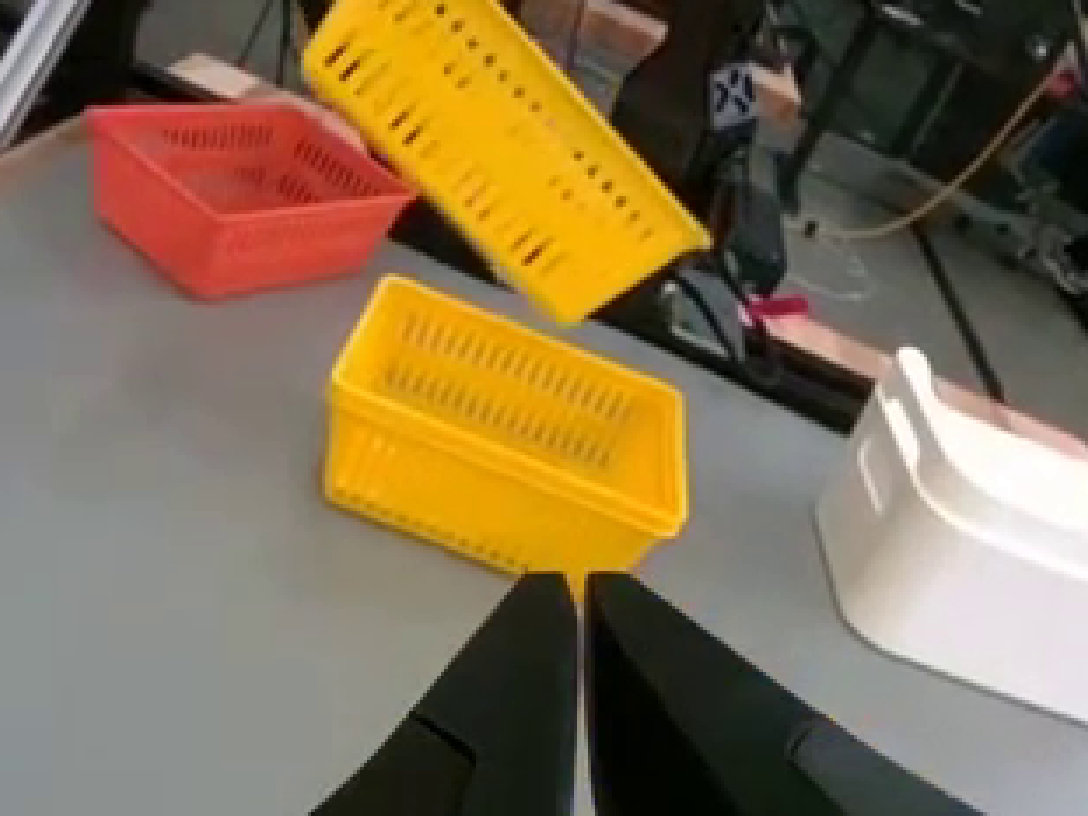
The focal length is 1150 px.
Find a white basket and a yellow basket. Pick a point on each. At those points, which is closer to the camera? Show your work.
White basket: at (1033, 572), depth ≈ 50.6 cm
Yellow basket: at (425, 64), depth ≈ 36.7 cm
Comparison: 36.7 < 50.6
Closer to the camera: yellow basket
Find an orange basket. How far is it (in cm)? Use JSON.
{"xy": [232, 232], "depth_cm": 55.0}
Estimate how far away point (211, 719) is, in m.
0.370
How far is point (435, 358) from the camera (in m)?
0.561
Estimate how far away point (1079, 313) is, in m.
3.950
